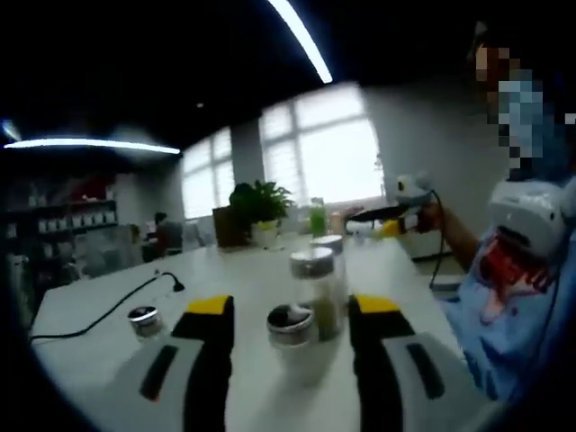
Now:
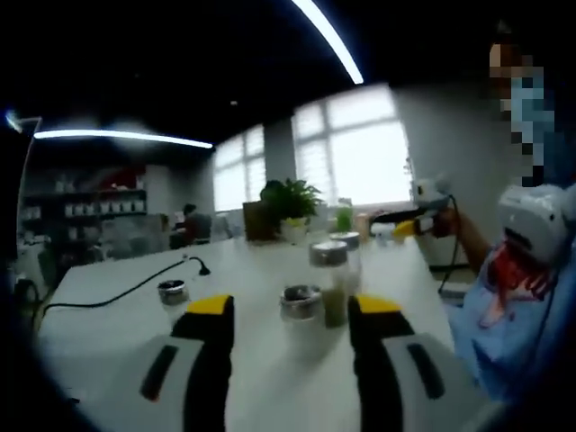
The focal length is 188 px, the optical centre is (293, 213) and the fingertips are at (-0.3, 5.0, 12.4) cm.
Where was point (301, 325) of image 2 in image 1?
[292, 351]
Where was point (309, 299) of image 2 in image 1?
[301, 323]
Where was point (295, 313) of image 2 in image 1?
[286, 340]
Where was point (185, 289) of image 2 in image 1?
[159, 316]
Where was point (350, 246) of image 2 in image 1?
[334, 252]
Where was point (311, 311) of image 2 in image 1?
[304, 336]
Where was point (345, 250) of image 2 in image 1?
[331, 259]
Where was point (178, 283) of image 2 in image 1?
[150, 309]
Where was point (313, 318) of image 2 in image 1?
[306, 342]
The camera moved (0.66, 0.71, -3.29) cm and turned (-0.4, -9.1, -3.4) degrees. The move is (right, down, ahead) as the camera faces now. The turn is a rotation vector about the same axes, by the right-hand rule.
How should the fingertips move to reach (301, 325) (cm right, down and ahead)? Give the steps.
Same point in image 1: (292, 351)
Lens distortion: too large to triangulate
Depth ~ 16.6 cm
Right of the camera ~ 0.8 cm
Down from the camera ~ 11.3 cm
From the fingertips = (right, down, depth) - fingertips = (0.8, 11.3, 16.6) - (-0.3, 5.0, 12.4) = (1.1, 6.3, 4.2) cm
Is that point where the fingertips would close? no
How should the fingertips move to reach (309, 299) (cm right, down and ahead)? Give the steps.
Same point in image 1: (301, 323)
Lens distortion: too large to triangulate
Depth ~ 17.0 cm
Right of the camera ~ 1.5 cm
Down from the camera ~ 8.4 cm
From the fingertips = (right, down, depth) - fingertips = (1.5, 8.4, 17.0) - (-0.3, 5.0, 12.4) = (1.8, 3.4, 4.6) cm
Is that point where the fingertips would close? no
